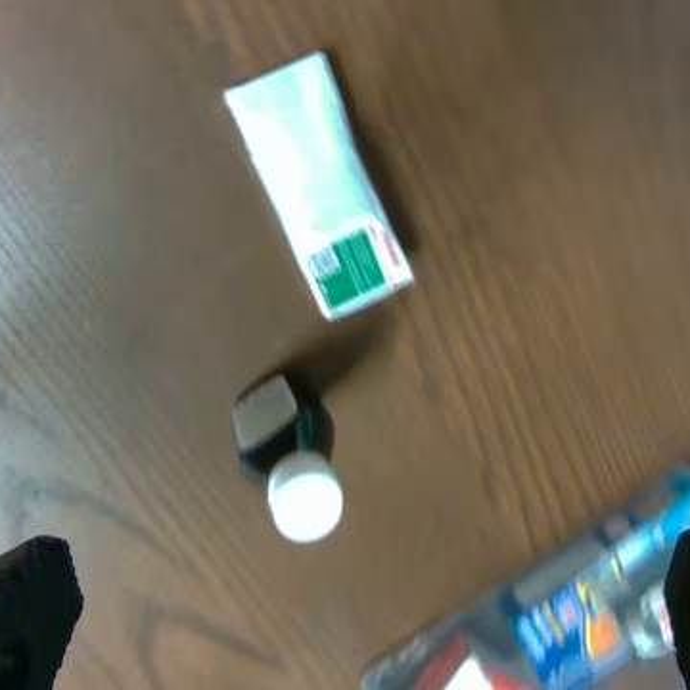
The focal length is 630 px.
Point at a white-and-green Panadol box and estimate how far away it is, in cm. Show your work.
Position in the image: (286, 104)
Edges: (272, 71), (373, 303)
Size in pixels = sqrt((373 - 272)^2 + (303 - 71)^2) = 253 px
Physical size ≈ 12.4 cm
Distance = focal length * physical size / size in pixels = 630 * 12.4 / 253 = 30.9 cm
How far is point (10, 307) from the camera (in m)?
0.311
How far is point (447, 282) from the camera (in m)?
0.374
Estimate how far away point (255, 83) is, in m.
0.291
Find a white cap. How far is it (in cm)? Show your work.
Position in the image: (303, 485)
Edges: (305, 451), (305, 541)
Size in pixels = 541 - 451 = 90 px
Physical size ≈ 3.8 cm
Distance = focal length * physical size / size in pixels = 630 * 3.8 / 90 = 26.6 cm
